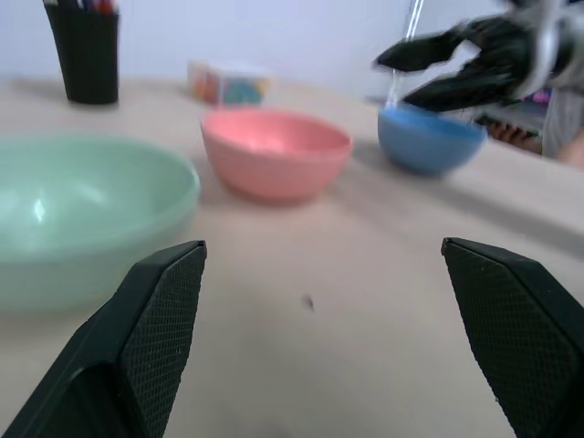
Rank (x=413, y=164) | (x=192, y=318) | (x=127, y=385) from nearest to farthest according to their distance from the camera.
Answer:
(x=127, y=385)
(x=192, y=318)
(x=413, y=164)

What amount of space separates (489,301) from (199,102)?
1.930ft

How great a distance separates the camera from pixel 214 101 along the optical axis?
56.4 cm

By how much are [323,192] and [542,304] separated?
0.286 meters

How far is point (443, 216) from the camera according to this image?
33.9 centimetres

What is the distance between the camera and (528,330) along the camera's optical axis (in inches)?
2.62

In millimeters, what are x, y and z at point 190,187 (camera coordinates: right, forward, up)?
(-59, 210, 19)

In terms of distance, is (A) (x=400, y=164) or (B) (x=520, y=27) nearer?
(B) (x=520, y=27)

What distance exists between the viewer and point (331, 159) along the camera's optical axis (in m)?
0.271

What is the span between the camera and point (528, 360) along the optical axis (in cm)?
6.6

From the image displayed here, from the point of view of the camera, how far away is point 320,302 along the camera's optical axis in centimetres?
21.1

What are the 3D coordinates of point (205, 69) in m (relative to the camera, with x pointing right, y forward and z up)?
(-0.135, 0.561, 0.236)

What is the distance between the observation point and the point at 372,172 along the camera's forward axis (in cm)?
41.6

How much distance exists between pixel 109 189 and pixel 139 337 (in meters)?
0.205

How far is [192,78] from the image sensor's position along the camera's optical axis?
0.591 m

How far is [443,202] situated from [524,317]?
32.7cm

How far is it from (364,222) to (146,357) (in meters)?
0.259

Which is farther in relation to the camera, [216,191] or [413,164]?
[413,164]

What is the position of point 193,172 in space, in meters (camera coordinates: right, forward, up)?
(-0.057, 0.210, 0.028)

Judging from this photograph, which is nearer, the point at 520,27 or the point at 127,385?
the point at 127,385

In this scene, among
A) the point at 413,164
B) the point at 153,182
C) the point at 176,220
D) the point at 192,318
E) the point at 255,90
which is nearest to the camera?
the point at 192,318

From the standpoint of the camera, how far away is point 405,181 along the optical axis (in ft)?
1.347

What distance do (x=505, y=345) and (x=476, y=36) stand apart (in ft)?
0.966
